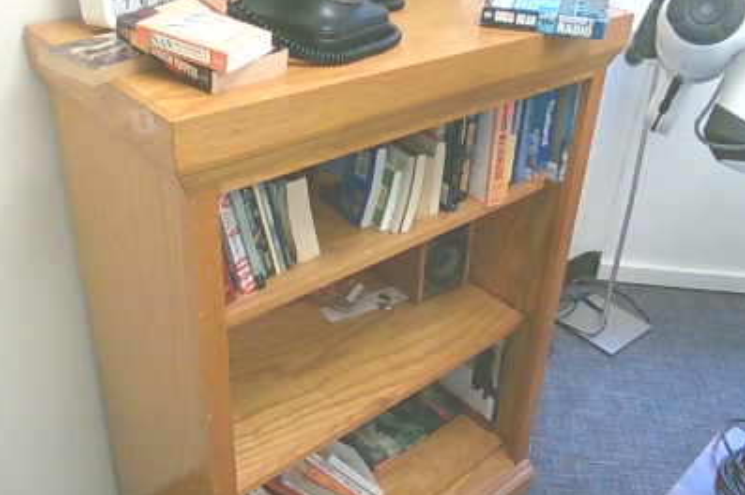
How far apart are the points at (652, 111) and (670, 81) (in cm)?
4.2
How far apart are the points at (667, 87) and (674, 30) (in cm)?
15.9
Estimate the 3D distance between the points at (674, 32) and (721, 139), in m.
0.116
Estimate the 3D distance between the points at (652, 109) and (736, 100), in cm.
15.7
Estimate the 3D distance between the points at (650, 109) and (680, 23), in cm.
19.1
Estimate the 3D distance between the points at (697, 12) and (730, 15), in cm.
2.9
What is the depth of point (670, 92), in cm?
85.4
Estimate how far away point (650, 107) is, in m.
0.881
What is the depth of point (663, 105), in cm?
85.7
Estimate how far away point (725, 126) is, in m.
0.729
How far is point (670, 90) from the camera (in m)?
0.853
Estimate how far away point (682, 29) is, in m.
0.705
